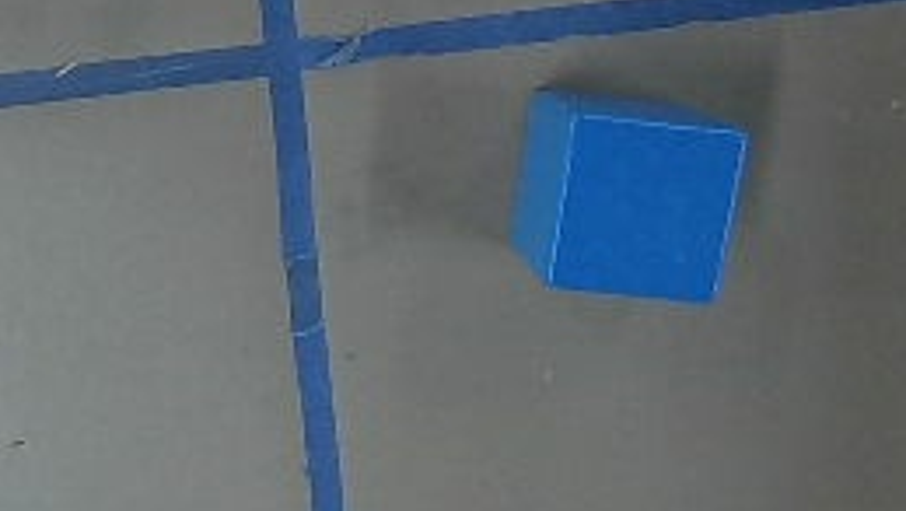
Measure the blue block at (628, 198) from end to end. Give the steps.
Physical size ≈ 6.3 cm
Edge pixels: (519, 185), (734, 212)
Size in pixels = √((734 − 519)² + (212 − 185)²) = 217 px
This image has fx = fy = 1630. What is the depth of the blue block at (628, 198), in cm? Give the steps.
Depth = focal length × physical size / size in pixels = 1630 × 6.3 / 217 = 47.3 cm
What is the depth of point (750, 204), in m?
0.50
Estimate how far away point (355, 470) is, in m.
0.51
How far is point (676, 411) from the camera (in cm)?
51.3
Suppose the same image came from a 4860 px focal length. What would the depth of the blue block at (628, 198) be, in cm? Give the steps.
Depth = focal length × physical size / size in pixels = 4860 × 6.3 / 217 = 141.1 cm
